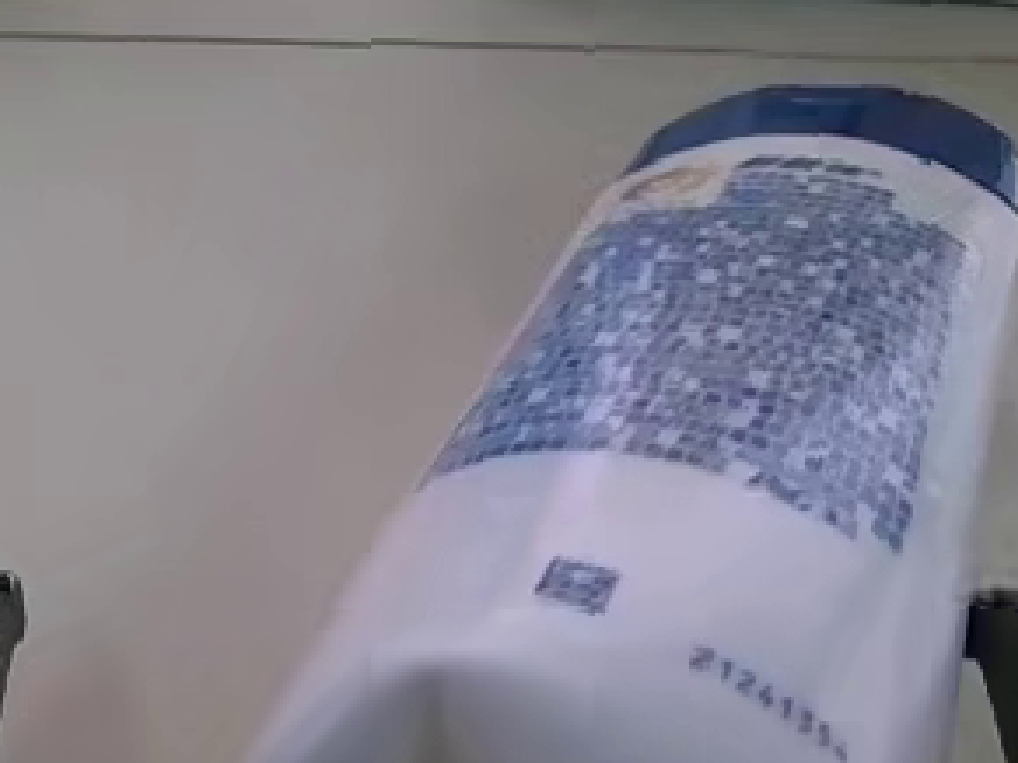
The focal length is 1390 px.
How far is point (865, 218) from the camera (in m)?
0.126
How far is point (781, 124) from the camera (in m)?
0.140
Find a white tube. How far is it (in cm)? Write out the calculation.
Location: (687, 624)
Opposite edges: (418, 488), (950, 730)
Span in the image = √((950 − 418)² + (730 − 488)²) = 584 px
True span ≈ 3.6 cm
Distance = focal length × true span ÷ span in the image = 1390 × 3.6 ÷ 584 = 8.6 cm
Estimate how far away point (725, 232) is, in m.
0.123
